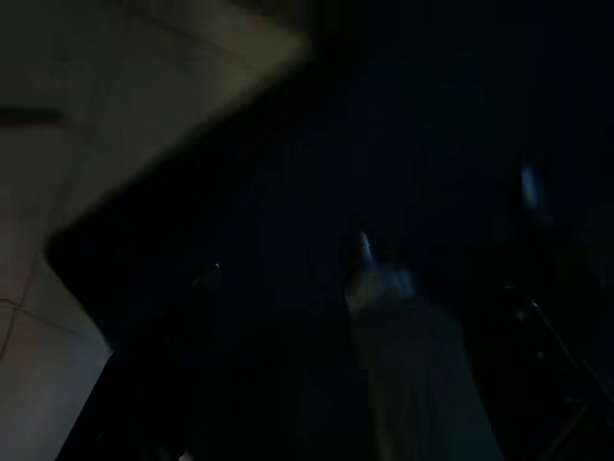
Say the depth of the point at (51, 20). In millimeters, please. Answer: 801
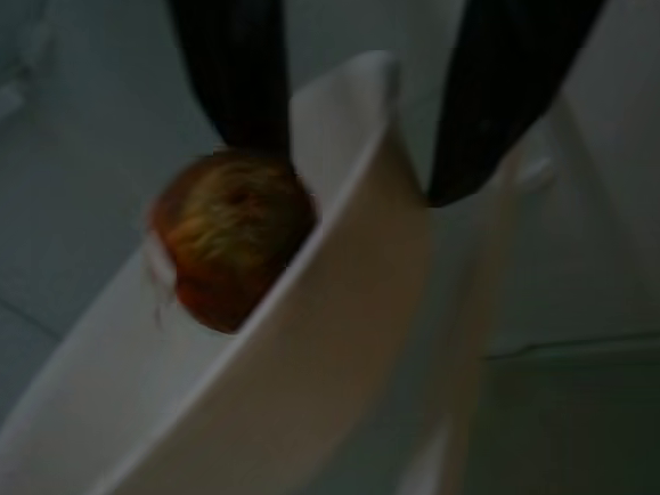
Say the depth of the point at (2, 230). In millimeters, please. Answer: 308
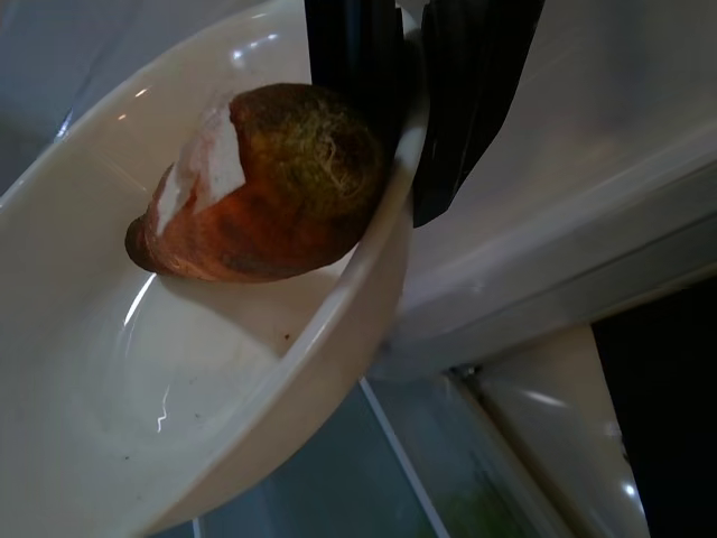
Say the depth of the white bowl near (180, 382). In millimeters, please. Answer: 140
